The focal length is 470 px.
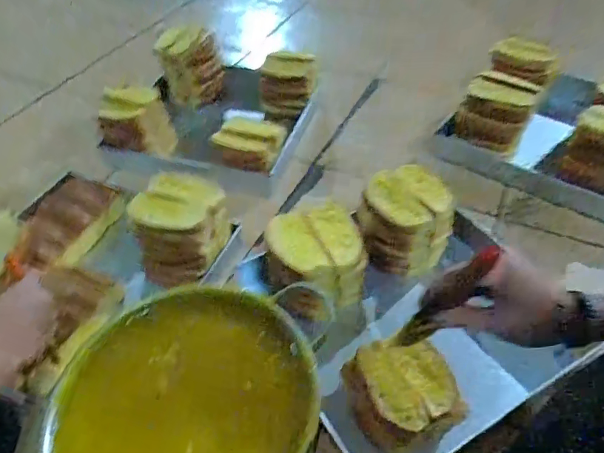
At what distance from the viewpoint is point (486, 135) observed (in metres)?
1.012

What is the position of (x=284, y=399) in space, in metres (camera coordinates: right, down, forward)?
(-0.020, 0.188, 0.515)

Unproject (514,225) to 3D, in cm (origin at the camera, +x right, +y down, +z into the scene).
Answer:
(41.4, -0.1, 92.8)

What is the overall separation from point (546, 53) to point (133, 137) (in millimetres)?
925

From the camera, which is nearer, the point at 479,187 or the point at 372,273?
the point at 372,273

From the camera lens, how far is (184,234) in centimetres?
73.9

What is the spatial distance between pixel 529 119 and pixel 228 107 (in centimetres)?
69.1

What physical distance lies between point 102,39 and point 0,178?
50.2 centimetres

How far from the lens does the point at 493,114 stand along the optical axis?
1.004 m

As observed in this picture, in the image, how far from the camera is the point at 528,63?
1060 millimetres

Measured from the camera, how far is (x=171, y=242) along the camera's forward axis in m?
0.757

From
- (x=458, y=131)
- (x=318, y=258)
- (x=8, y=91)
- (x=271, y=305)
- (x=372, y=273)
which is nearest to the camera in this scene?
(x=271, y=305)

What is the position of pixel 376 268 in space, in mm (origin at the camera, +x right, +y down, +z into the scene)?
(123, 70, 780)

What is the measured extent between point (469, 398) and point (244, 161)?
1.992ft

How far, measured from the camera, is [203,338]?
542mm

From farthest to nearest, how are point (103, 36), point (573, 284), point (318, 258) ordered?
point (103, 36) > point (573, 284) > point (318, 258)

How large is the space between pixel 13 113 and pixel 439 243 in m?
1.160

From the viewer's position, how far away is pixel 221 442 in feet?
1.572

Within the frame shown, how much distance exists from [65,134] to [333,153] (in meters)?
0.816

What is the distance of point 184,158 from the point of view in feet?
3.335

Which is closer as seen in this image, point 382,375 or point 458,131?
point 382,375

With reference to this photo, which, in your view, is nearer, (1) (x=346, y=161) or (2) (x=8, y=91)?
(1) (x=346, y=161)

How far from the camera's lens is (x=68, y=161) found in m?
1.408
